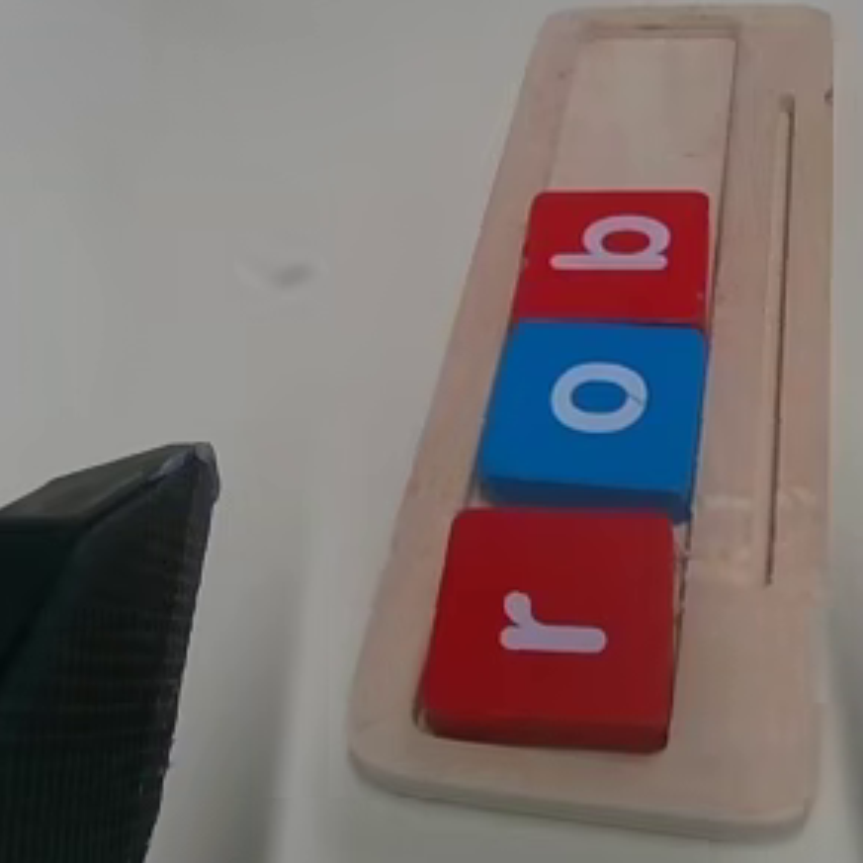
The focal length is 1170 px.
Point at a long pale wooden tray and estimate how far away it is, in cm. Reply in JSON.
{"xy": [748, 668], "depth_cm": 13.9}
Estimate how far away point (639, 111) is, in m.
0.216
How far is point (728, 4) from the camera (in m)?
0.231
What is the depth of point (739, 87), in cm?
21.6
